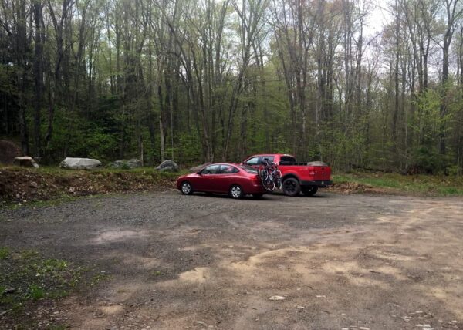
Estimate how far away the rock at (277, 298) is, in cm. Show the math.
Edge pixels: (269, 298), (285, 298)
Physical size ≈ 19.9 cm
Apparent size = 285 − 269 = 16 px
Focal length ≈ 350 px
Depth = focal length × physical size ÷ apparent size = 350 × 19.9 ÷ 16 = 435.3 cm
